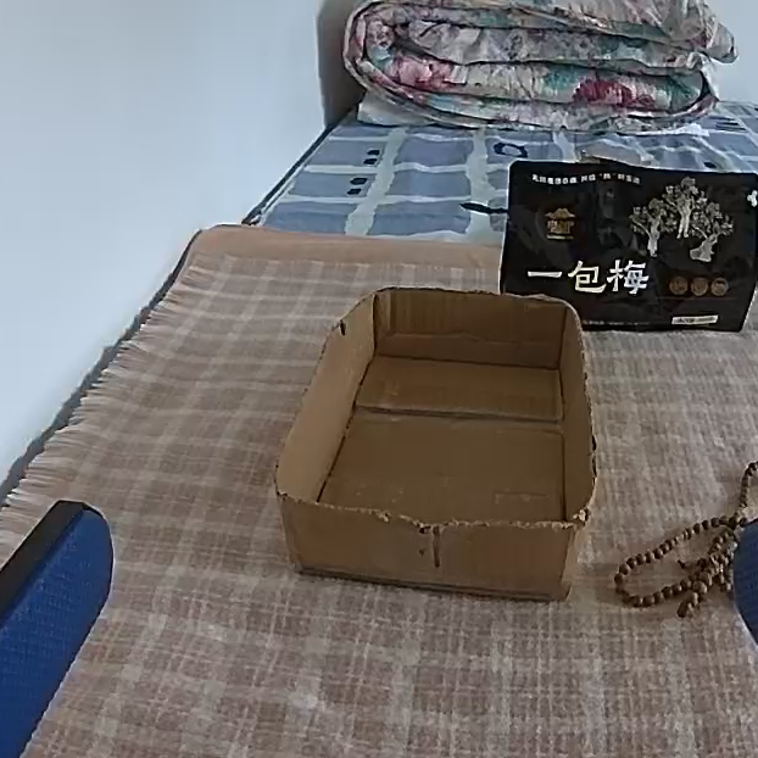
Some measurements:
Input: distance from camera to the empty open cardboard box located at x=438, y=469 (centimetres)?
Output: 49.2
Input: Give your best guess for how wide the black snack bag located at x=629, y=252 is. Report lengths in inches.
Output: 5.7
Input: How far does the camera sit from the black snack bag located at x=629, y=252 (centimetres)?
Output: 65.2
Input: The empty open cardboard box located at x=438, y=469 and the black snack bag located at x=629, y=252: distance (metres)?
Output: 0.283
